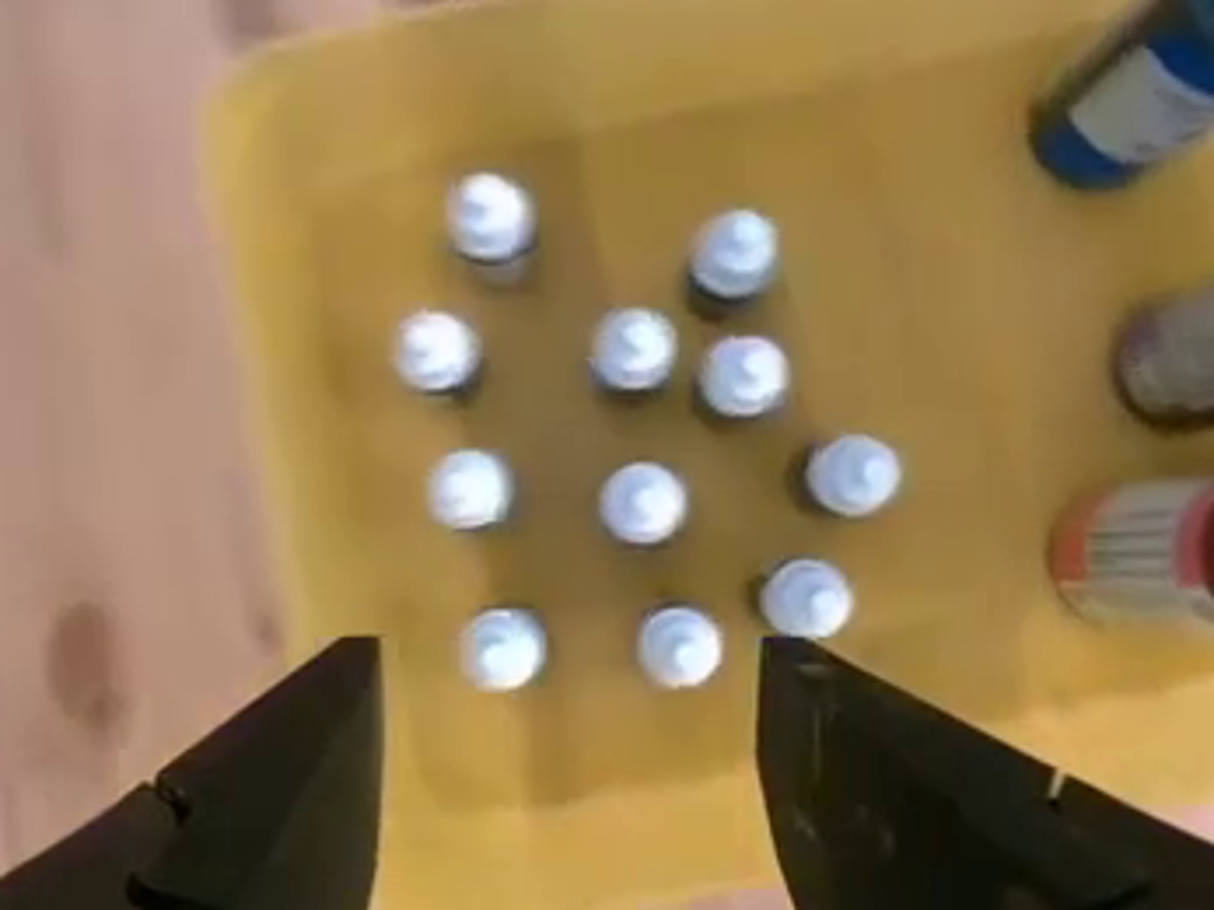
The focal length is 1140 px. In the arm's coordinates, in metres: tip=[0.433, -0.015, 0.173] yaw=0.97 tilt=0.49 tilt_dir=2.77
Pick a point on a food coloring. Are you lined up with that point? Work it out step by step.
Food coloring: at (645, 502)
Where the gripper would land: (597, 648)
Error right in the image ≈ 0.011 m
Error up in the image ≈ 0.032 m
Image right, in the arm's axes = (cos(yaw), sin(yaw)) = (cos(0.97), sin(0.97)) = (0.565, 0.825)
Image up, in the arm's axes = (-sin(yaw), cos(yaw)) = (-0.825, 0.565)
Move = error right * image right + error up * image up = 0.011 * (0.565, 0.825) + 0.032 * (-0.825, 0.565) = (-0.020, 0.027) m
Goal = tip + move = (0.433, -0.015) + (-0.020, 0.027) = (0.413, 0.012) m
Distance to move = sqrt((-0.020)^2 + 0.027^2) = 0.034 m
Lined up (within 0.02 m)? 0.034 >= 0.02, so no
